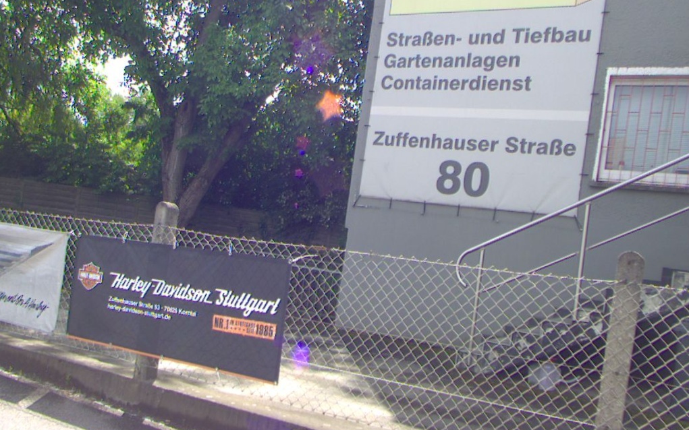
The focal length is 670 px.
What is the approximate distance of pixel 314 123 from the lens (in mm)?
14946

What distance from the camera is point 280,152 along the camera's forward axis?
1794 cm

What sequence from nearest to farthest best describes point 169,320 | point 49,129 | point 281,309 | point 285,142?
point 281,309 < point 169,320 < point 285,142 < point 49,129

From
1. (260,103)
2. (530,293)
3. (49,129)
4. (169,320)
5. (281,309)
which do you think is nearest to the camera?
(281,309)

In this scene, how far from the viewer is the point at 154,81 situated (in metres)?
16.8

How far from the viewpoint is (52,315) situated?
17.0 feet

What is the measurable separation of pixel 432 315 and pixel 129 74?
10.6 meters

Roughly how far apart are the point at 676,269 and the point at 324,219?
9402 mm

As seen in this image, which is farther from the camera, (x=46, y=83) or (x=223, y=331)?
(x=46, y=83)

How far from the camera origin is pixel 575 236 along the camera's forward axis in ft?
28.4

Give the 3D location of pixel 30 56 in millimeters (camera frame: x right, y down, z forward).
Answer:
(-9945, -4800, 20475)

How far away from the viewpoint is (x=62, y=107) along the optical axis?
2171 cm

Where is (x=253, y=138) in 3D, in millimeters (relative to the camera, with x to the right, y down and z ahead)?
(-2508, -1996, 18088)

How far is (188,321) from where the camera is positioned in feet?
15.0

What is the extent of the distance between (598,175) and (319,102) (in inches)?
245

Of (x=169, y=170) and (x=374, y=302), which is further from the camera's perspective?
(x=169, y=170)

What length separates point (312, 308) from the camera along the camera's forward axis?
166 inches

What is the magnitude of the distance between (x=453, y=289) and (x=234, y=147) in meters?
8.55

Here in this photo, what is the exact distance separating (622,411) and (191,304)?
4.31 m

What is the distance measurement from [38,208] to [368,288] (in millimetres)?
12342

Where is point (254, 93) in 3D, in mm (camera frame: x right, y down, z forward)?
(-1811, -2327, 13229)

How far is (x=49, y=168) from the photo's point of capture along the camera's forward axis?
2059 centimetres

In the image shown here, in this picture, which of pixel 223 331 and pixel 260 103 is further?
pixel 260 103
